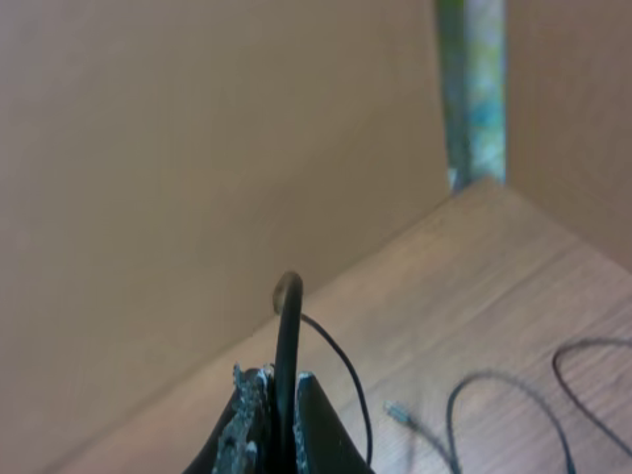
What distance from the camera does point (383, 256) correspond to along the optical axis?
0.654 meters

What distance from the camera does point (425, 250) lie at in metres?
0.636

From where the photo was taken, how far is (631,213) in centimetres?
47.5

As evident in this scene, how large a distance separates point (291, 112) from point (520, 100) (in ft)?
0.915

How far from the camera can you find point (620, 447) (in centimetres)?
43.8

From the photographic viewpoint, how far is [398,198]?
60.0 cm

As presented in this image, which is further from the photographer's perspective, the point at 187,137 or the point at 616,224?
the point at 616,224

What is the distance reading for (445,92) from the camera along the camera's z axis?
523mm

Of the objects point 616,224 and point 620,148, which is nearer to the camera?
point 620,148

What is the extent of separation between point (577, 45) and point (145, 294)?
0.515 metres

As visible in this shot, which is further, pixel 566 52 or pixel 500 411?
pixel 500 411

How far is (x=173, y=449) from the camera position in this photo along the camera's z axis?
0.580 metres

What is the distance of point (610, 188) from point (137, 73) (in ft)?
1.616

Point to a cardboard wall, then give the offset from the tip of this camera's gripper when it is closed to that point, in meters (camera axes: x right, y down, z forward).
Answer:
[73,173], offset (-0.213, -0.092, 0.276)

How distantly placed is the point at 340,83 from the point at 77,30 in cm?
24.5

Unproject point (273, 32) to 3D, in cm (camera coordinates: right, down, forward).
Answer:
(-3.9, -18.2, 37.6)

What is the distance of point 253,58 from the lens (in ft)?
1.254

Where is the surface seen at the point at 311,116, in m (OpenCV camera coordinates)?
(-0.006, -0.127, 0.451)
